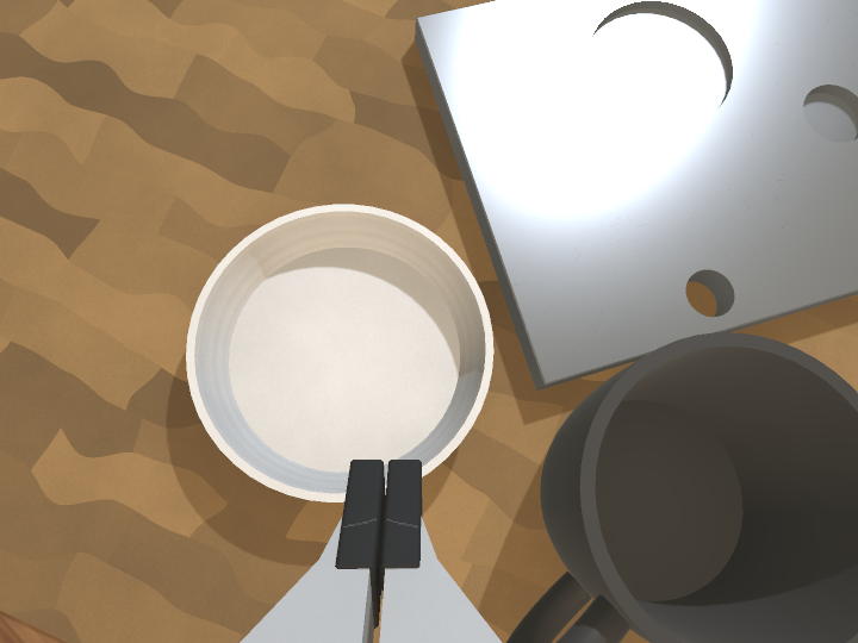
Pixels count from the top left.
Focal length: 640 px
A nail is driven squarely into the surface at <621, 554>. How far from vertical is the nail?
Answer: 0°
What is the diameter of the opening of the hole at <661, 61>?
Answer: 5.4 centimetres
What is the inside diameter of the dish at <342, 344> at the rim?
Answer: 8.9 centimetres
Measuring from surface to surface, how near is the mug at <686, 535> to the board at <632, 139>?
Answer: 0.6 centimetres
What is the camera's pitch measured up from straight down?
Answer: 15°
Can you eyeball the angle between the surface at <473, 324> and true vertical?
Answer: 22°
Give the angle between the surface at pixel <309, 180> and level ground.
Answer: 0°
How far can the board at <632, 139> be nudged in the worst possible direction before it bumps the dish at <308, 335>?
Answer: 1.3 centimetres
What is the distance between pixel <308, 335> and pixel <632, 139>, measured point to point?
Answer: 13.3 centimetres
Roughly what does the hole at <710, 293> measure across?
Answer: 1.7 centimetres
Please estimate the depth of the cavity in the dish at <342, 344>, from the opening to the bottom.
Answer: 1.5 centimetres
